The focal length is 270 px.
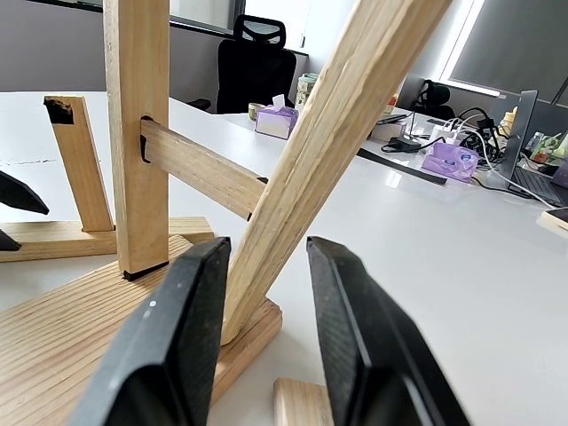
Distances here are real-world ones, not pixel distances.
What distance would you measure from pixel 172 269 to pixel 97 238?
0.745 feet

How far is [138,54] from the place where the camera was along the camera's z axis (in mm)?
154

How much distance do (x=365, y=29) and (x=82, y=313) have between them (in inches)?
8.36

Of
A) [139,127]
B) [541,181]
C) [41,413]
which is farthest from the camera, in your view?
[541,181]

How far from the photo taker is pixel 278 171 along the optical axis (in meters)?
0.11

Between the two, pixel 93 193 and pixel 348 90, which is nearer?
pixel 348 90

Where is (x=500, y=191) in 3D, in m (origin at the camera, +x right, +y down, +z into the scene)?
(0.533, -0.090, 0.650)

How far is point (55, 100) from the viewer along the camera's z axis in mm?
196

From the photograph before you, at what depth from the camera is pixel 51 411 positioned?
0.13 meters

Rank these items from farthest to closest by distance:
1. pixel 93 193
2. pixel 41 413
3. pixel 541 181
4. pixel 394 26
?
pixel 541 181 → pixel 93 193 → pixel 41 413 → pixel 394 26

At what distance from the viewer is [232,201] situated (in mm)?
146

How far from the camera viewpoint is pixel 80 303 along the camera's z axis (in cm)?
17.9

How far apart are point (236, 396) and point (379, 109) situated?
0.18 meters

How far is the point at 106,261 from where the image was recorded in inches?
9.81

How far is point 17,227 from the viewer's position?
0.785ft

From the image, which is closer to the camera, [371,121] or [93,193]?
[371,121]

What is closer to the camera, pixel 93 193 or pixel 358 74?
pixel 358 74

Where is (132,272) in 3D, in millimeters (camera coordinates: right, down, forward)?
(-111, 33, 205)

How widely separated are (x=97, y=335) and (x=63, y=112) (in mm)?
165

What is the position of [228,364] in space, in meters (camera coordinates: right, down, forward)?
(-0.031, 0.083, 0.165)

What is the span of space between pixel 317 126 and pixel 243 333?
0.468ft

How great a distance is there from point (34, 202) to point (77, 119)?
10.2 cm

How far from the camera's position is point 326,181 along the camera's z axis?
109mm
